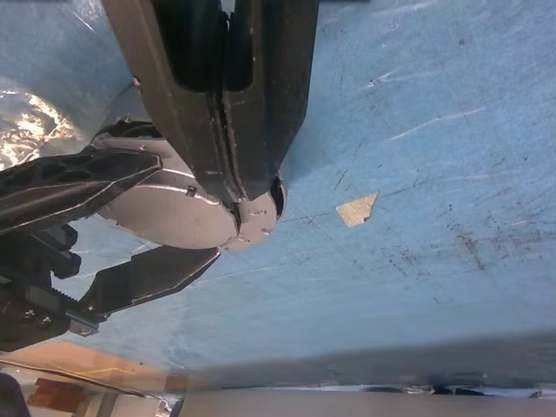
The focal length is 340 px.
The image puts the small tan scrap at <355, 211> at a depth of 215 mm.
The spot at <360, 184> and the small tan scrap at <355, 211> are 25 mm apart.
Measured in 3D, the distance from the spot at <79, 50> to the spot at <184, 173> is 72 mm.
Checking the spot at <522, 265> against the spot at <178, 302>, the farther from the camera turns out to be the spot at <178, 302>.
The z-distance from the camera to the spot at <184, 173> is 141 mm.
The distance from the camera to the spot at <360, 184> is 195 mm.
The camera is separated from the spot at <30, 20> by 138 mm.
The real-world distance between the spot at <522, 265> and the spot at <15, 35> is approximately 333 mm.
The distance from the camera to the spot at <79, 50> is 147 mm.
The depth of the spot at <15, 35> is 144 mm.
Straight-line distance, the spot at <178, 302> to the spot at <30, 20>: 300 mm.
